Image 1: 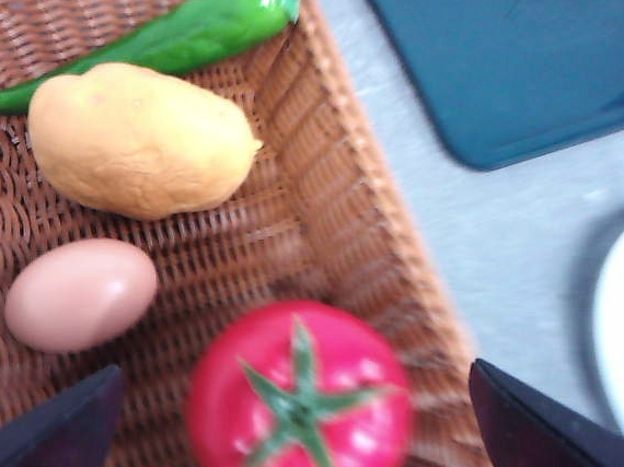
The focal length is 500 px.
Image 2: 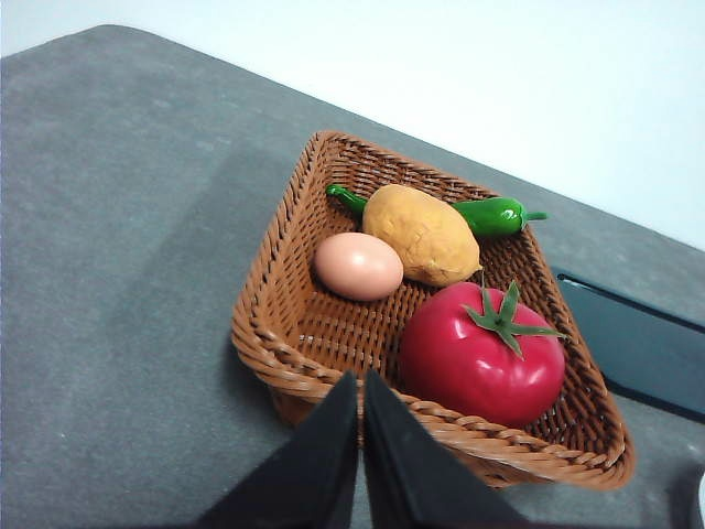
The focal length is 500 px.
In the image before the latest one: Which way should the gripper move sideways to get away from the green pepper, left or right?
Right
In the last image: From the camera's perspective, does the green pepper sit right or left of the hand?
Right
